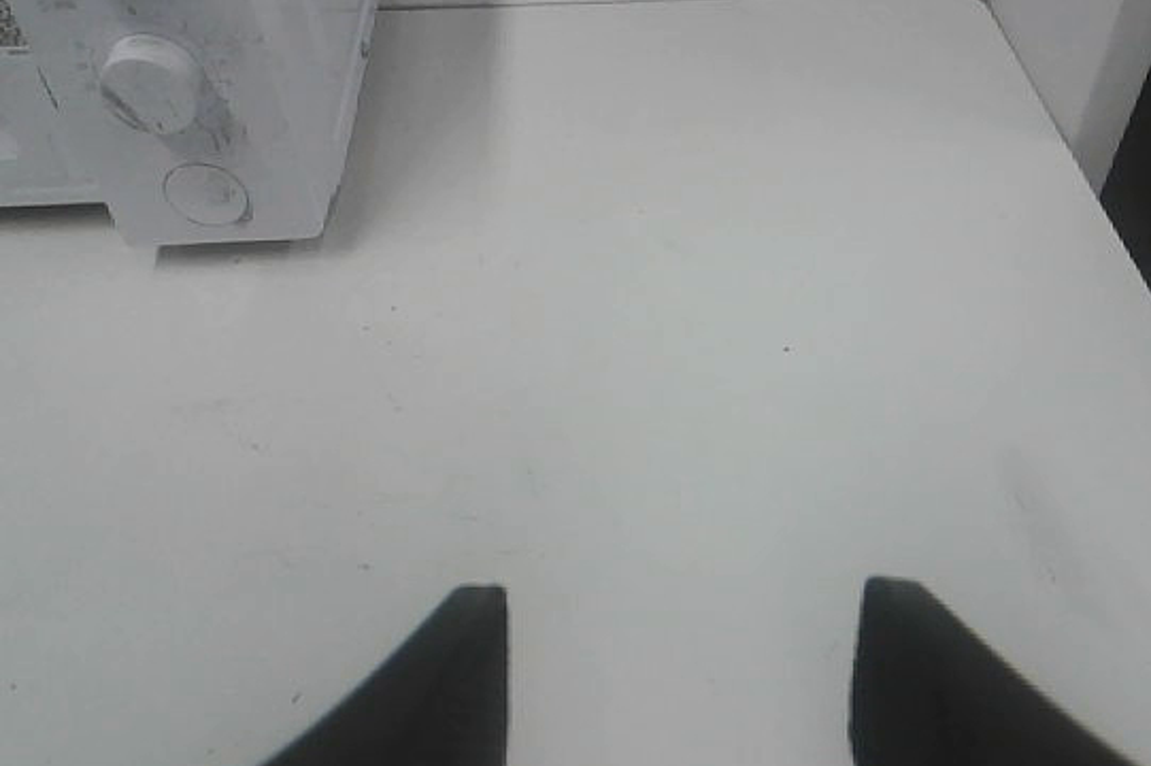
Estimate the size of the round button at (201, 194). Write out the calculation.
Real span ≈ 3.6 cm
Edges: (164, 194), (247, 194)
Span in the image = 247 - 164 = 83 px
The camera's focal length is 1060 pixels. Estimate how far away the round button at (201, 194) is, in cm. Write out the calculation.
Depth = focal length × real span / span in the image = 1060 × 3.6 / 83 = 46.0 cm
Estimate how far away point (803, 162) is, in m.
0.586
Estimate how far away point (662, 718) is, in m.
0.370
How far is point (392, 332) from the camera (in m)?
0.492
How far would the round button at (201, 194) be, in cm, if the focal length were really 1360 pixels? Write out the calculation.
Depth = focal length × real span / span in the image = 1360 × 3.6 / 83 = 59.0 cm
